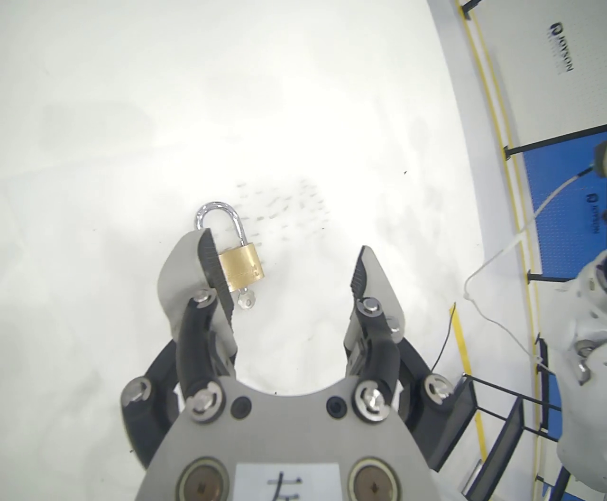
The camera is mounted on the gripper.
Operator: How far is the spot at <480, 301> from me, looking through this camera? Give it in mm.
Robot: 1949 mm from the camera.
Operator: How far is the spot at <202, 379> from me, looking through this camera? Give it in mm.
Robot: 63 mm from the camera.
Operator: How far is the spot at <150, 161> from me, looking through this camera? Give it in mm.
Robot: 165 mm from the camera.
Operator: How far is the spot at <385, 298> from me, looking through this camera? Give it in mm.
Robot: 99 mm from the camera.
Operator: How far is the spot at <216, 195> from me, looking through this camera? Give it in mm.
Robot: 190 mm from the camera.
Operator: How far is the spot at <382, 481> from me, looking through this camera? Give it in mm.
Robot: 47 mm from the camera.
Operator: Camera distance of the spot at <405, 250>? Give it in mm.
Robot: The camera is 327 mm from the spot at <405, 250>.
